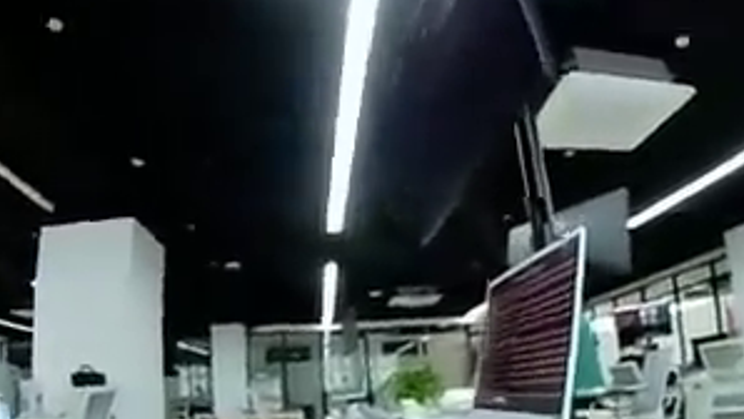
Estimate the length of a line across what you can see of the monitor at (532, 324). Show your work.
Actual size ≈ 22.2 cm
Edge pixels: (521, 412), (543, 251)
Size in the image = √((543 - 521)² + (412 - 251)²) = 162 px
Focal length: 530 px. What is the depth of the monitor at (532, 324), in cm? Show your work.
Depth = focal length · actual size / size in the image = 530 · 22.2 / 162 = 72.6 cm
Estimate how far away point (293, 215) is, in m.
4.879
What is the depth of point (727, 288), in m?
4.945
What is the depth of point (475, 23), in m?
0.643
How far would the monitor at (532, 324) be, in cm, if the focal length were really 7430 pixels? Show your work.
Depth = focal length · actual size / size in the image = 7430 · 22.2 / 162 = 1018.2 cm
